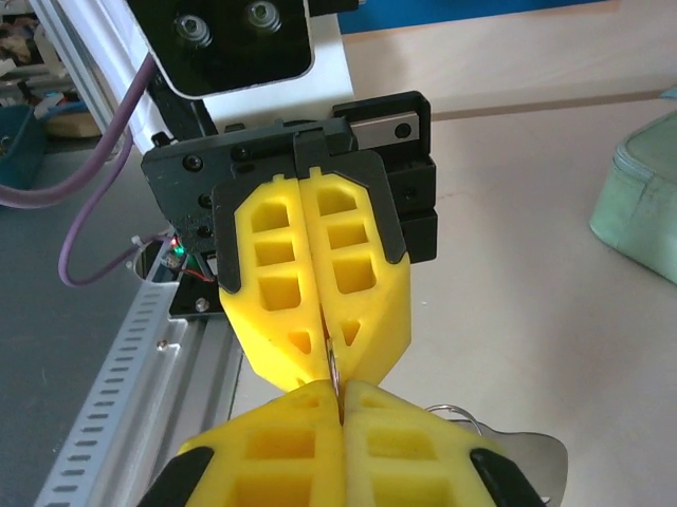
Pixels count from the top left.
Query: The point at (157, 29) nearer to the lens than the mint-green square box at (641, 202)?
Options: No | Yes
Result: Yes
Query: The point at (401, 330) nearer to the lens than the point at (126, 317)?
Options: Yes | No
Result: Yes
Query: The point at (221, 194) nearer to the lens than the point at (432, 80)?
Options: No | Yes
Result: Yes
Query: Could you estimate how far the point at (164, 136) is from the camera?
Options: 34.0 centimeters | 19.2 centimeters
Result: 34.0 centimeters
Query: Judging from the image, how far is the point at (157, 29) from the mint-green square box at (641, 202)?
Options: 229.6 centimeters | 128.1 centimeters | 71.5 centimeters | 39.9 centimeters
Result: 39.9 centimeters
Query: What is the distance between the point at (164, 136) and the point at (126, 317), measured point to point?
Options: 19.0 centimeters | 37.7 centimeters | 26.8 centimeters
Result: 19.0 centimeters
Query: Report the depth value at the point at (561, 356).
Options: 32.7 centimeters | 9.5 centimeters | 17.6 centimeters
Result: 32.7 centimeters
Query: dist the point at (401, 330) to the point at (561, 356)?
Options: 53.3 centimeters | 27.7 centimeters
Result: 27.7 centimeters
